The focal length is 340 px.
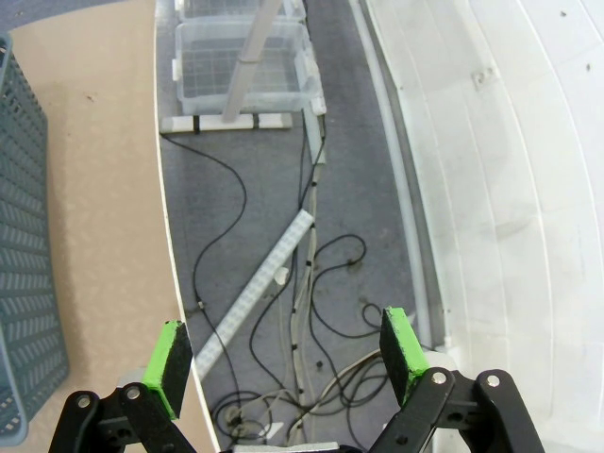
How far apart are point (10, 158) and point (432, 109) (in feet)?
4.46

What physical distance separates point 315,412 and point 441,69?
4.604 feet

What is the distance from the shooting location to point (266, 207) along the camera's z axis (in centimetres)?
125.0

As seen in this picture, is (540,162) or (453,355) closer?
(540,162)

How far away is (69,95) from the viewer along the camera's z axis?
0.925ft

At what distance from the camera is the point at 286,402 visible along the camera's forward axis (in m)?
1.17

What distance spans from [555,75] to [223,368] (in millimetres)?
1422

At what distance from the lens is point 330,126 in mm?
1379

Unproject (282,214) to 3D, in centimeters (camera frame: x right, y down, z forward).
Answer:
(-7.1, -8.1, 126.3)

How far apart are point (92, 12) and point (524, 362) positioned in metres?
1.39

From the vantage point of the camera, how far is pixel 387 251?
137.6 cm

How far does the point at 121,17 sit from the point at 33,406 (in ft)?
1.32

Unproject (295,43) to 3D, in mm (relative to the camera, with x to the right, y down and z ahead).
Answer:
(-25, -806, 1283)

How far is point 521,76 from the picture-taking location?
32.45 inches

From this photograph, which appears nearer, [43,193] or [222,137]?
[43,193]

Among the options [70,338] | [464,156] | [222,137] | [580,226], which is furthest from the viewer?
[222,137]

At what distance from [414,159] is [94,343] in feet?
4.51

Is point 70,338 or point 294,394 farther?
point 294,394

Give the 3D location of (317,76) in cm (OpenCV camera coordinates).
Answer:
(6.2, -62.5, 124.6)

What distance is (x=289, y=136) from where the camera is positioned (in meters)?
1.32

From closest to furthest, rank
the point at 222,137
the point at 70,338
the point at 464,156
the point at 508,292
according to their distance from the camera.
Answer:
the point at 70,338, the point at 508,292, the point at 464,156, the point at 222,137

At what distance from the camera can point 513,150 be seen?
0.92 m

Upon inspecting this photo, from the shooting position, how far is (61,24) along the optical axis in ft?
0.92
